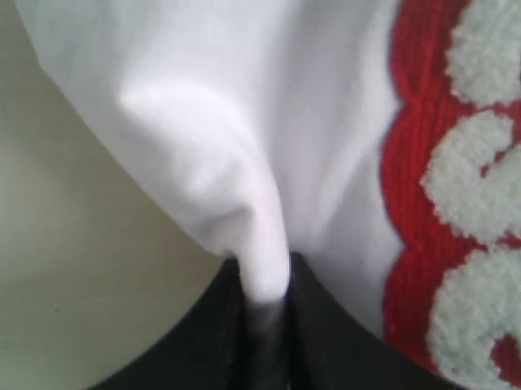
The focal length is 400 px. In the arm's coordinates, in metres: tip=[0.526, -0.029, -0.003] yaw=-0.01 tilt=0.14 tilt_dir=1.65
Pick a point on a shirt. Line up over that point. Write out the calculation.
Shirt: at (264, 260)
Spot straight below the gripper: (264, 283)
Error right in the picture ≈ 0.000 m
Error up in the picture ≈ 0.014 m
Picture right, in the arm's axes = (cos(yaw), sin(yaw)) = (cos(-0.01), sin(-0.01)) = (1.000, -0.010)
Picture up, in the arm's axes = (-sin(yaw), cos(yaw)) = (0.010, 1.000)
Move = error right × picture right + error up × picture up = 0.000 × (1.000, -0.010) + 0.014 × (0.010, 1.000) = (0.000, 0.014) m
New position = tip + move = (0.526, -0.029) + (0.000, 0.014) = (0.526, -0.015) m
Distance to move = √(0.000² + 0.014²) = 0.014 m
Lined up before the move (within 0.02 m)? 0.014 < 0.02, so yes
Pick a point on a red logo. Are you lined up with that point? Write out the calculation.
Red logo: at (411, 204)
Spot straight below the gripper: (264, 283)
Error right in the picture ≈ 0.041 m
Error up in the picture ≈ 0.024 m
Picture right, in the arm's axes = (cos(yaw), sin(yaw)) = (cos(-0.01), sin(-0.01)) = (1.000, -0.010)
Picture up, in the arm's axes = (-sin(yaw), cos(yaw)) = (0.010, 1.000)
Move = error right × picture right + error up × picture up = 0.041 × (1.000, -0.010) + 0.024 × (0.010, 1.000) = (0.041, 0.024) m
New position = tip + move = (0.526, -0.029) + (0.041, 0.024) = (0.567, -0.005) m
Distance to move = √(0.041² + 0.024²) = 0.048 m
Lined up (within 0.02 m)? 0.048 ≥ 0.02, so no
